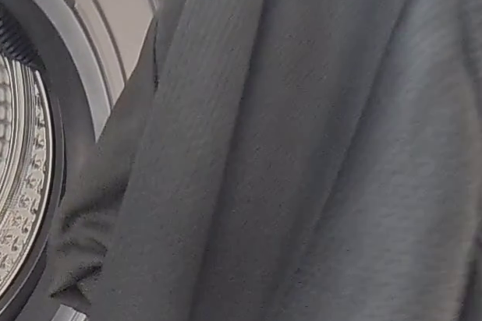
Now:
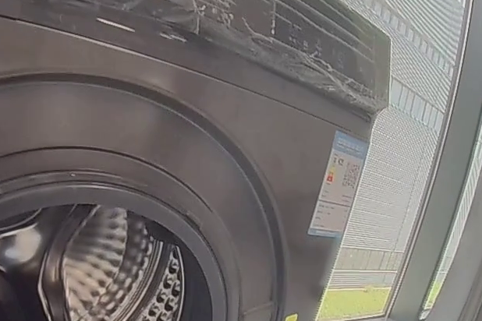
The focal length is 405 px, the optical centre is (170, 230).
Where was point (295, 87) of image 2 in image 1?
out of view
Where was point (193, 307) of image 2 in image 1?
[70, 150]
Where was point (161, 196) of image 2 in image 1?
out of view
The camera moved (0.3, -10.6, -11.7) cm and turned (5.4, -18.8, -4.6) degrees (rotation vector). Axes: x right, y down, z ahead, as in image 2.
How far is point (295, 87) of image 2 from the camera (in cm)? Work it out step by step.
Match in image 1: out of view, so can't triangulate
Depth by eye ≈ 33.5 cm
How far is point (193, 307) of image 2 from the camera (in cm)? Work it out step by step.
Match in image 1: (70, 150)
Lens distortion: small
With the camera's turn undone = (70, 150) rotated by (-5.4, 18.8, 4.6) degrees = (210, 189)
Parallax in y = 189 - 307 = -118 px
Pixels from centre = 189 - 230 = -41 px
Depth = (focal length × move down - pixels from centre × move ahead) / parallax = (405 × (-10.6) - (-41) × (-11.7)) / (-118) = (-4293 - 479.7) / (-118) = -4772.7 / (-118) = 40.4 cm
